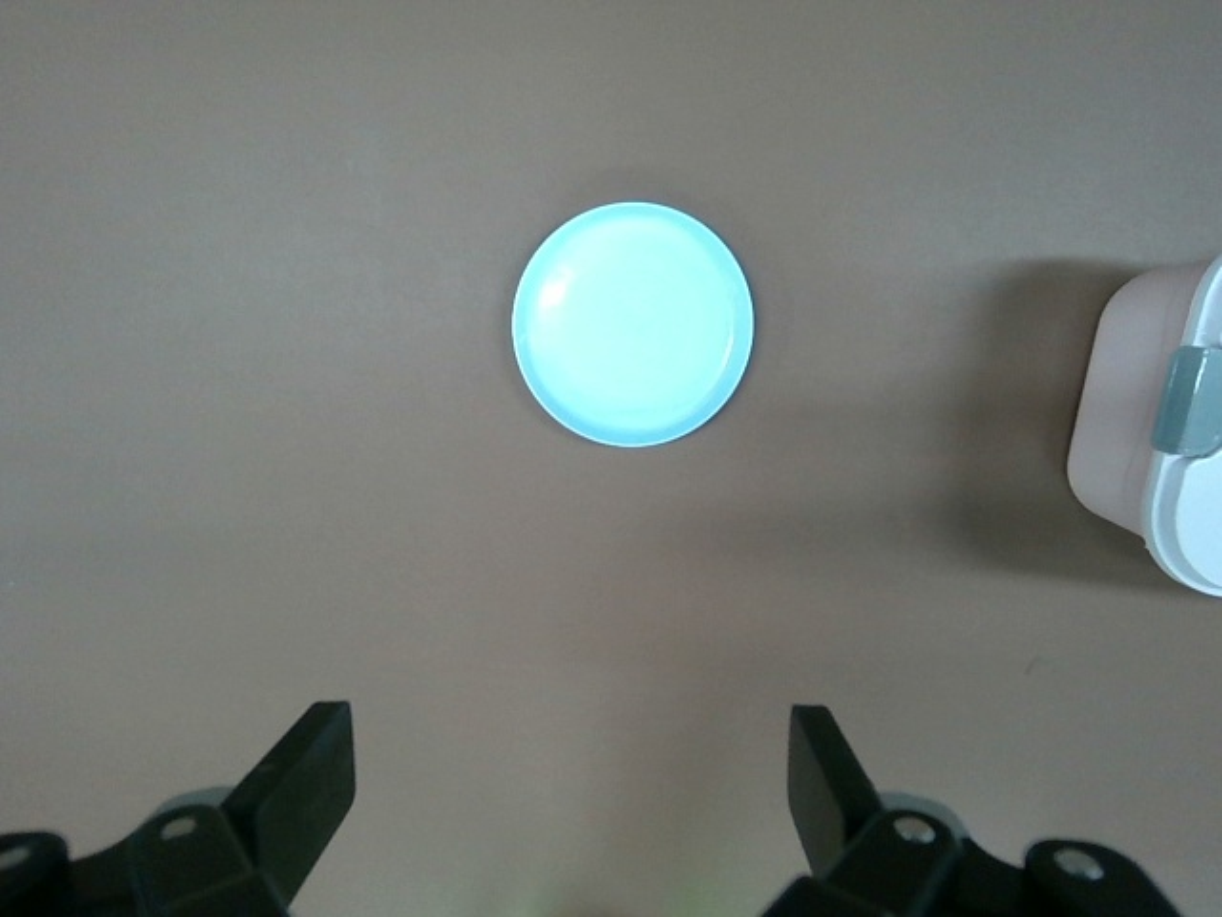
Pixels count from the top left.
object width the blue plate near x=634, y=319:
18.7 cm
